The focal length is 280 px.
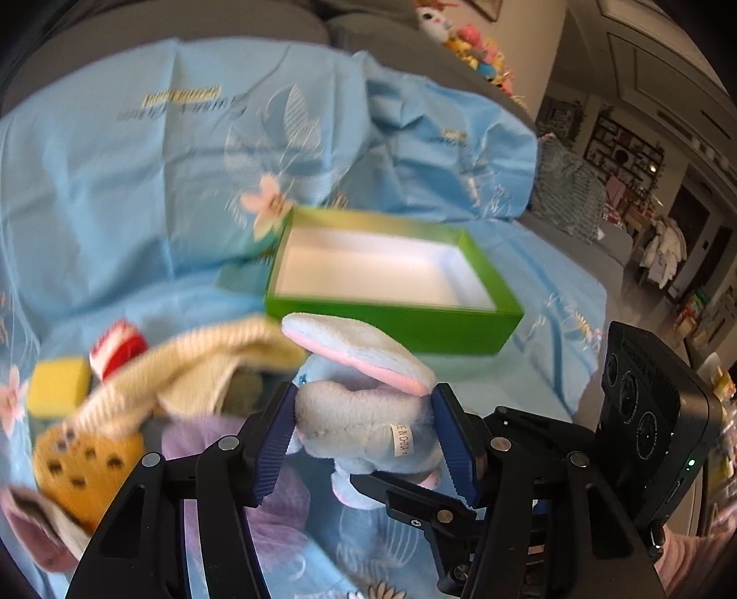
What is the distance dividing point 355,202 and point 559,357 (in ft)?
1.418

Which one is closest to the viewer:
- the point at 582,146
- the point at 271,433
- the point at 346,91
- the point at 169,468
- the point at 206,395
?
the point at 169,468

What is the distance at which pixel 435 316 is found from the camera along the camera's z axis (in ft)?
0.865

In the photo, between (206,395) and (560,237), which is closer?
(206,395)

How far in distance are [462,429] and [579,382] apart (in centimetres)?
40.0

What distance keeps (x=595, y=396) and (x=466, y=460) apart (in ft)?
1.426

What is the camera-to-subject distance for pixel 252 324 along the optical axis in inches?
8.84

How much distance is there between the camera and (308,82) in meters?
0.297

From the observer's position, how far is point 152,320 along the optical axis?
26.6 cm

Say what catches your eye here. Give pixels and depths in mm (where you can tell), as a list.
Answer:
- blue floral cloth [138,207]: 229 mm
- pale blue plush toy [364,405]: 107 mm
- open green box [396,317]: 260 mm
- yellow block [58,386]
- orange spotted toy [87,465]

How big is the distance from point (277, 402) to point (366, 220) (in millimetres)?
342

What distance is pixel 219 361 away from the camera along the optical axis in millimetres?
185

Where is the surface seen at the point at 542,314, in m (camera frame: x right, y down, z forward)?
(0.302, 0.000, 0.418)

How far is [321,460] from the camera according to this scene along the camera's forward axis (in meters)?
0.206

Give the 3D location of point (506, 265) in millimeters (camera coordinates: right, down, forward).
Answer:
(285, -99, 517)

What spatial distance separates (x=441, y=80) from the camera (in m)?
0.586

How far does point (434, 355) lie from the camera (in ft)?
1.014

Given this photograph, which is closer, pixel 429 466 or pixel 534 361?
pixel 429 466
